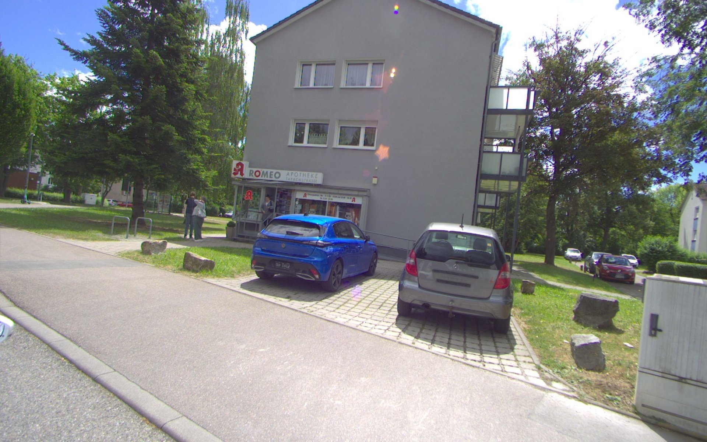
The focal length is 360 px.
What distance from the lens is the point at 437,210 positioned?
15.6 metres

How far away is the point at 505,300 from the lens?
5230mm

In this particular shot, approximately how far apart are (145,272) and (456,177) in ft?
40.1

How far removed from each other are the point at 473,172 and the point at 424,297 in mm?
11047

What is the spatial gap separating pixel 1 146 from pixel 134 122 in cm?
1529

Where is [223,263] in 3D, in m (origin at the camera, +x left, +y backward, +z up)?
(3.25, -8.98, -0.78)

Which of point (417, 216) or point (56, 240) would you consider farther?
point (417, 216)

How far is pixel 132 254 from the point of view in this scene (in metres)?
8.74

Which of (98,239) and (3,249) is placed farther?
(98,239)

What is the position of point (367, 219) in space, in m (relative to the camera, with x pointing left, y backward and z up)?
(-0.57, -16.50, 0.49)

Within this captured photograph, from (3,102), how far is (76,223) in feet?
50.3

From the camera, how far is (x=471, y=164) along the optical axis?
15.3 metres

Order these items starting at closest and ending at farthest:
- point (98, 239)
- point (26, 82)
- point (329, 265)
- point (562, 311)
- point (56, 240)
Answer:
point (329, 265) < point (562, 311) < point (56, 240) < point (98, 239) < point (26, 82)

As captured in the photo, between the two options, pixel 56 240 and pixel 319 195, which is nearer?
pixel 56 240

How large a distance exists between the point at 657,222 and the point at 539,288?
70.7m

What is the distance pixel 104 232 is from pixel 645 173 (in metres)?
25.8

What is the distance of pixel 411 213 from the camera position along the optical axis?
1596 centimetres

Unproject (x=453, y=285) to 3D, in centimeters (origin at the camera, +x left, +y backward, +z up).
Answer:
(-152, -560, -80)

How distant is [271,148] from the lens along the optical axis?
18074mm

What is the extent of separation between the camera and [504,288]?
5.30m

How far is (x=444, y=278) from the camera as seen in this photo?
5.54 metres

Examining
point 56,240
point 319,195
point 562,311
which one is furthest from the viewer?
point 319,195

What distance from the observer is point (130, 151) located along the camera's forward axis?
49.2 feet
